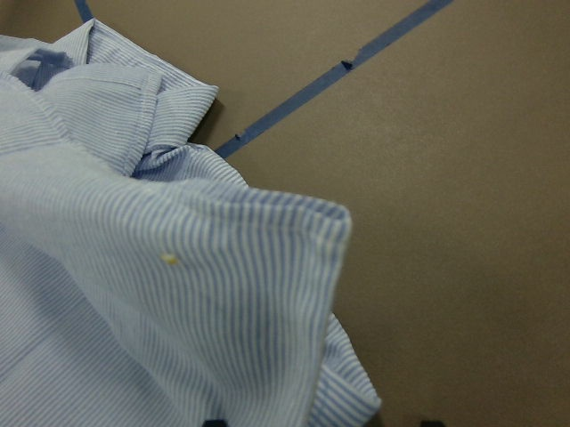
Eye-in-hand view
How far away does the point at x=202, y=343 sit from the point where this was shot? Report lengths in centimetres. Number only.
14.7
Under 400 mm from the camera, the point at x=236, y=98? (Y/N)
Y
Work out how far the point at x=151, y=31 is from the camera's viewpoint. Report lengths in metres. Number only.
0.315
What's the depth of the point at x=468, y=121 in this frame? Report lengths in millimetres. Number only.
199
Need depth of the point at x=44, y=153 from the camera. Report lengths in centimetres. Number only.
18.8
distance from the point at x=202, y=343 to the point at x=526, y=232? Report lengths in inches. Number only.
5.4
